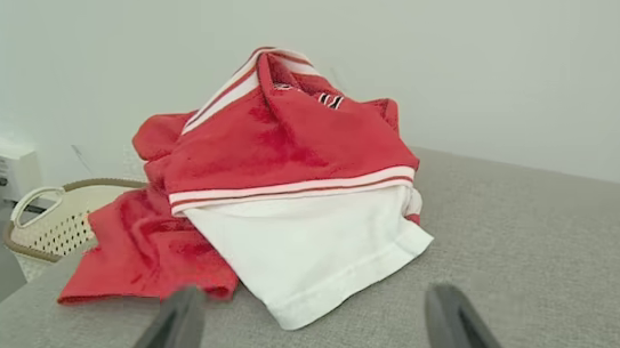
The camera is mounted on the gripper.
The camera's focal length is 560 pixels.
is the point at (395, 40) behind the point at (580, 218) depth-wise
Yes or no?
yes
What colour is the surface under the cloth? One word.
Grey
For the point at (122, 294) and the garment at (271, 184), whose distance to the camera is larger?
the garment at (271, 184)
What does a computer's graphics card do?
It processes and renders images for display on a screen.
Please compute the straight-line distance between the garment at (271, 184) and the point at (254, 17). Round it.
42 cm
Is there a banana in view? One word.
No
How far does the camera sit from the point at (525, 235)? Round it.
38 cm
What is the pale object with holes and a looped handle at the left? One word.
Basket
